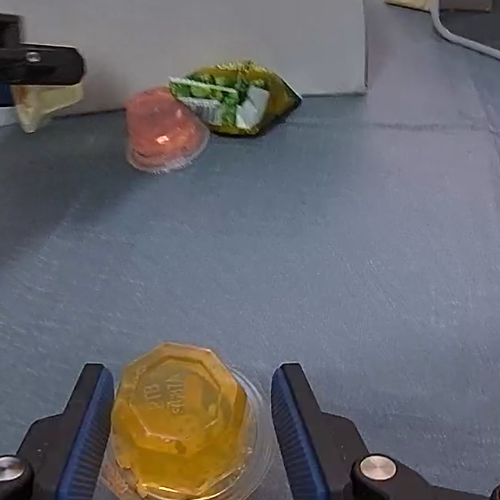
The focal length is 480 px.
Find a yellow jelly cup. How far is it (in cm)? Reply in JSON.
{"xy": [182, 435], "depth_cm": 11.1}
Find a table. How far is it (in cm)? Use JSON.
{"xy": [469, 261], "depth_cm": 17.0}
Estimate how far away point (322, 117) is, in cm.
25.3
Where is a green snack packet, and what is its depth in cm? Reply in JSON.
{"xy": [236, 98], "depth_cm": 24.5}
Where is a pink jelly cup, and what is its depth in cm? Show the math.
Position in the image: (165, 134)
Opposite edges: (166, 87), (168, 170)
Size in pixels = sqrt((168 - 166)**2 + (170 - 87)**2) = 83 px
True size ~ 4.5 cm
Distance from the camera = focal length * true size / size in pixels = 480 * 4.5 / 83 = 26.0 cm
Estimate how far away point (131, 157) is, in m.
0.261
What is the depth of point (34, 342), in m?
0.190
